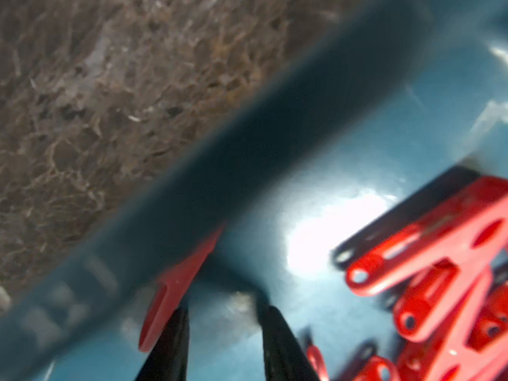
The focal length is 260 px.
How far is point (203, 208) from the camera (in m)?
0.089
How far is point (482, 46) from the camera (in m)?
0.075
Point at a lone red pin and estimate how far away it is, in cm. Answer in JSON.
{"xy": [174, 287], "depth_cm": 9.3}
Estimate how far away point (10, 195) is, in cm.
8.9
